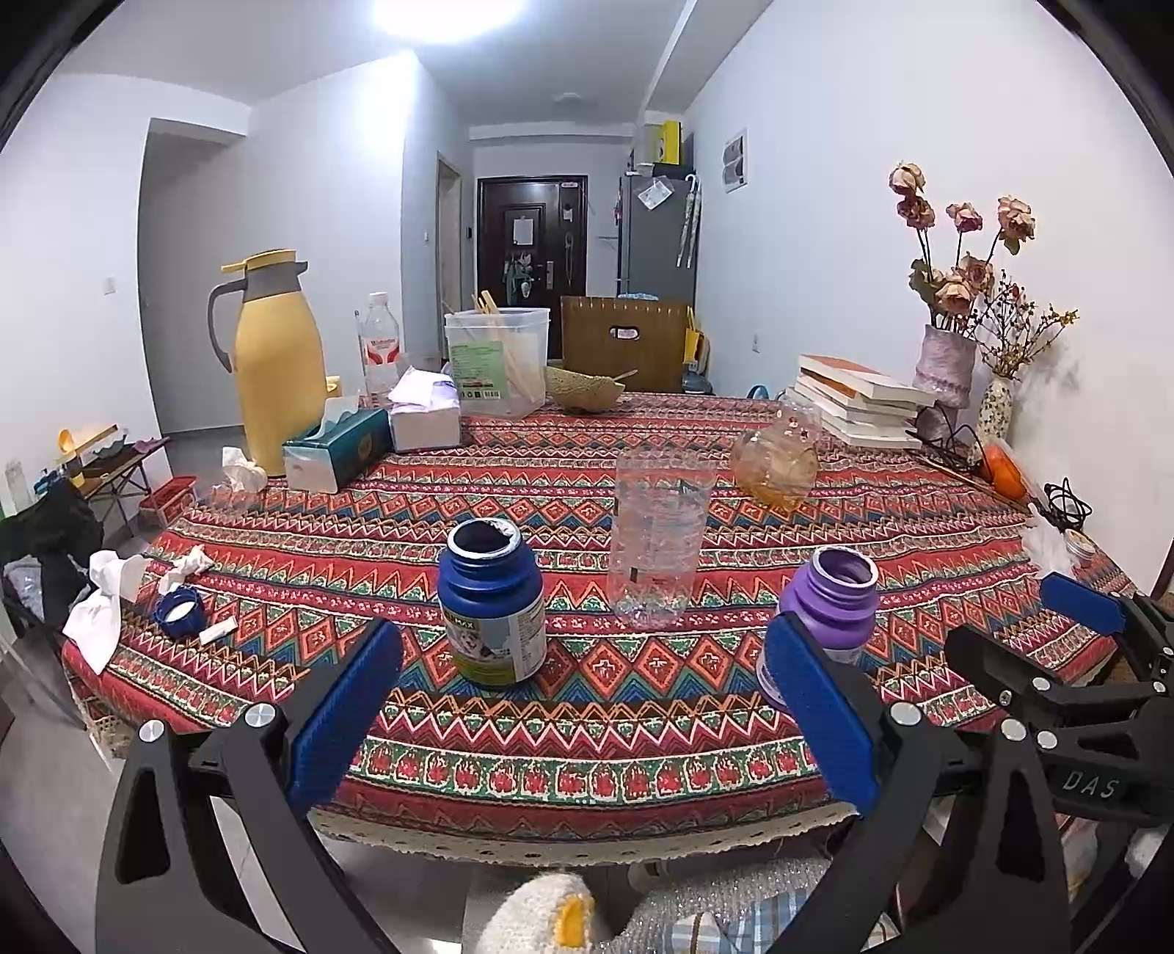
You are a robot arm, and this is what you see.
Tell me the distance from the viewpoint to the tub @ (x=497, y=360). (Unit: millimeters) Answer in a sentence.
The tub @ (x=497, y=360) is at a depth of 704 millimeters.
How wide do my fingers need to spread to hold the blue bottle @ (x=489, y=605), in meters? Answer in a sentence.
The real-world width of the blue bottle @ (x=489, y=605) is close to 0.058 meters.
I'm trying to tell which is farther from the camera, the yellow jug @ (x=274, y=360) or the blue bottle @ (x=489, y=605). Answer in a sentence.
Of the yellow jug @ (x=274, y=360) and the blue bottle @ (x=489, y=605), the one with the larger depth is the yellow jug.
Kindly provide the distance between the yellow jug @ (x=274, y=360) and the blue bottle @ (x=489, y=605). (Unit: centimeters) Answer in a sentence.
A straight line from the yellow jug @ (x=274, y=360) to the blue bottle @ (x=489, y=605) would be 48.4 centimeters long.
